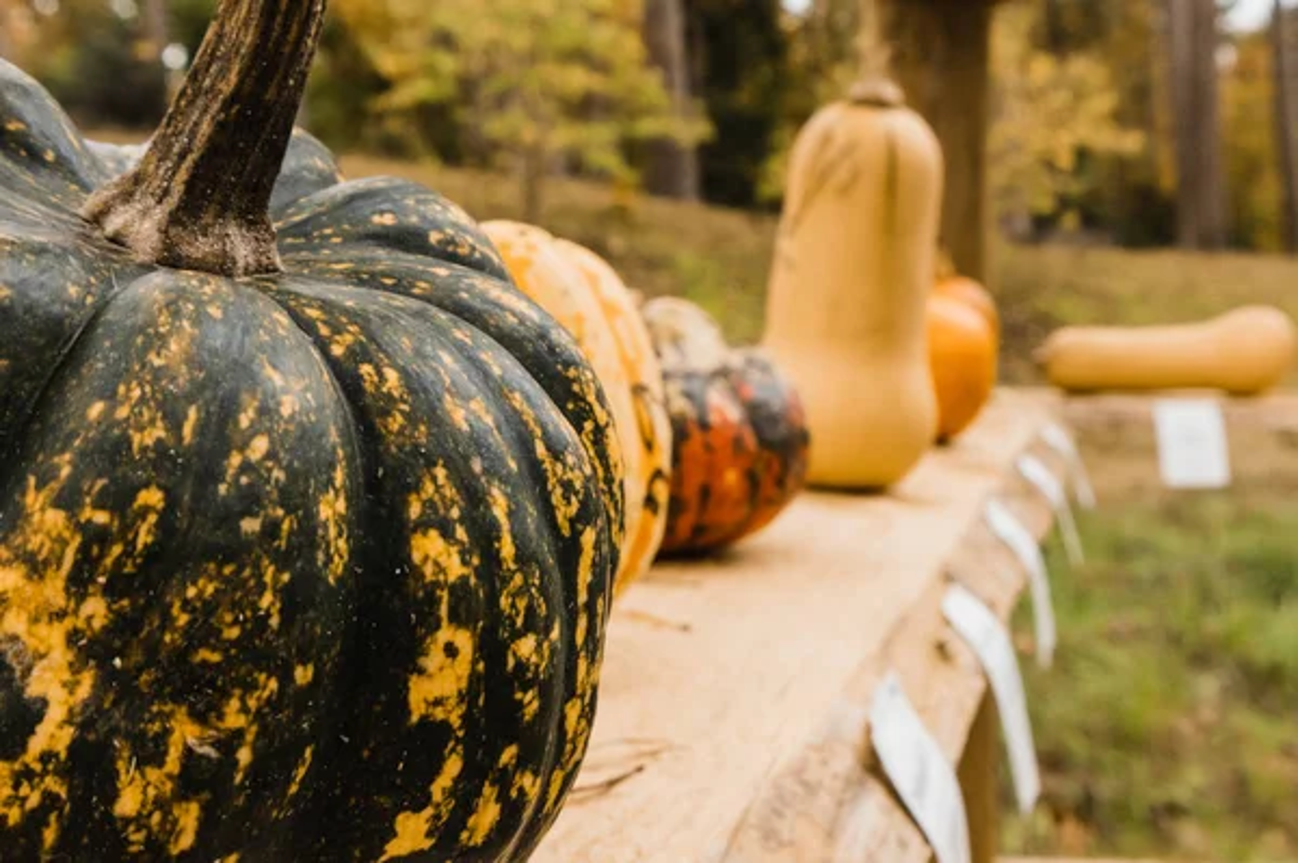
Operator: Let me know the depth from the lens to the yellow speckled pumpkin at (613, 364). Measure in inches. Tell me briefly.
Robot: Somewhere near 32.1 in.
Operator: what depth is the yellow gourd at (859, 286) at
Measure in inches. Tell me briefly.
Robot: Depth: 48.6 in.
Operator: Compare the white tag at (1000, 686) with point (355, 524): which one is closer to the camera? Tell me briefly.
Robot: Point (355, 524) is closest.
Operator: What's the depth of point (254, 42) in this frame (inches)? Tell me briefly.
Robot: 23.3 in or so.
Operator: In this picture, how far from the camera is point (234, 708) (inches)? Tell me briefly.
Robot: Depth: 21.6 in.
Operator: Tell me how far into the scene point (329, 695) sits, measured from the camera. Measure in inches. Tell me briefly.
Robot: It's about 22.4 in away.
